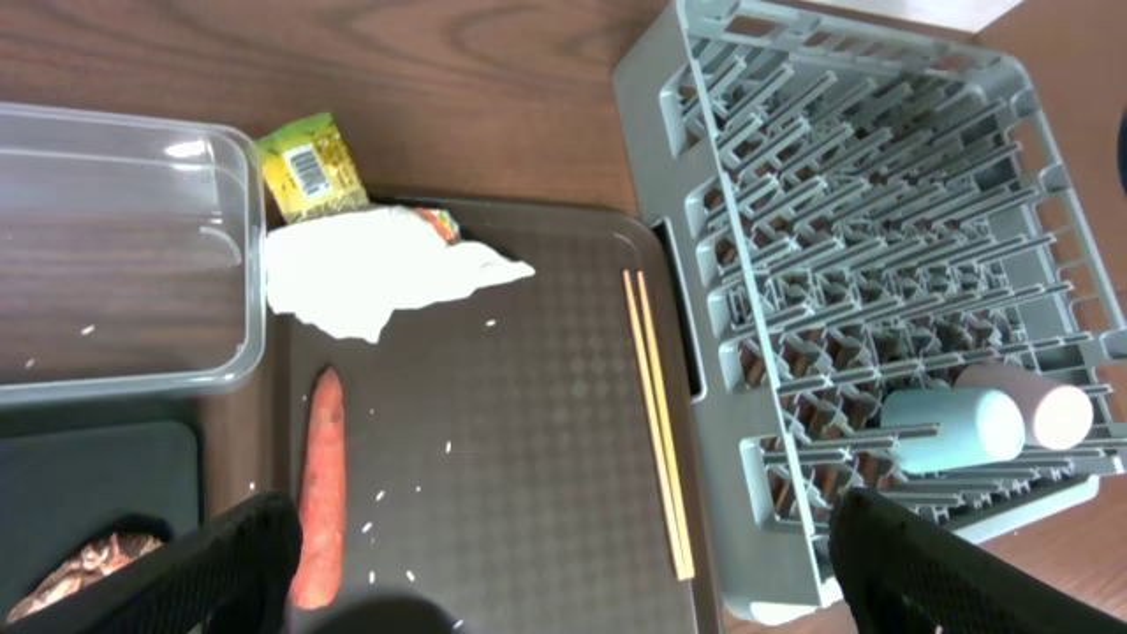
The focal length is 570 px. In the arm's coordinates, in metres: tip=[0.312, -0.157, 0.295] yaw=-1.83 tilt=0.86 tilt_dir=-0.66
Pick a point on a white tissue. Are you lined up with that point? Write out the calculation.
White tissue: at (361, 265)
Spot straight below the gripper: (368, 504)
Offset right in the image ≈ -0.023 m
Offset up in the image ≈ 0.143 m
Image right, in the arm's axes = (cos(yaw), sin(yaw)) = (cos(-1.83), sin(-1.83)) = (-0.256, -0.967)
Image up, in the arm's axes = (-sin(yaw), cos(yaw)) = (0.967, -0.256)
Move = offset right × image right + offset up × image up = -0.023 × (-0.256, -0.967) + 0.143 × (0.967, -0.256) = (0.144, -0.014) m
Goal = tip + move = (0.312, -0.157) + (0.144, -0.014) = (0.456, -0.171) m
Length of the move = √(0.144² + (-0.014)²) = 0.145 m
Lined up (within 0.02 m)? 0.145 ≥ 0.02, so no
